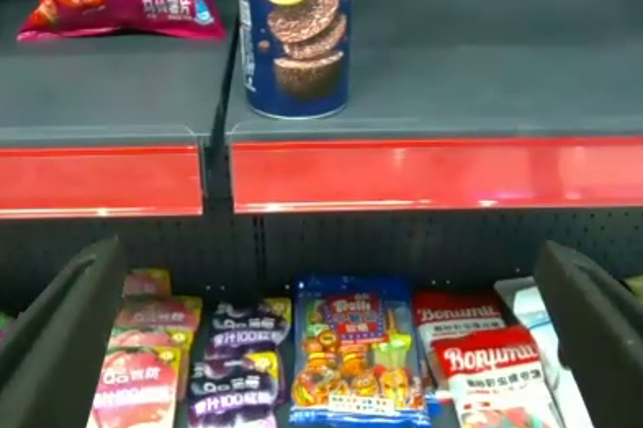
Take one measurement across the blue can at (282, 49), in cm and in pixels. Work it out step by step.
Physical span ≈ 6.1 cm
Endpoints: (242, 49), (349, 49)
Apparent span = 349 − 242 = 107 px
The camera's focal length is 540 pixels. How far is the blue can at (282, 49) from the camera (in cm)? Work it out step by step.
Depth = focal length × physical span / apparent span = 540 × 6.1 / 107 = 30.8 cm
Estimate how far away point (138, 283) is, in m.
0.760
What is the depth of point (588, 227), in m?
0.760
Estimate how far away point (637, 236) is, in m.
0.770
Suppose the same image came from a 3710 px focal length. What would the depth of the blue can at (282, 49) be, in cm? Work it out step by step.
Depth = focal length × physical span / apparent span = 3710 × 6.1 / 107 = 211.5 cm
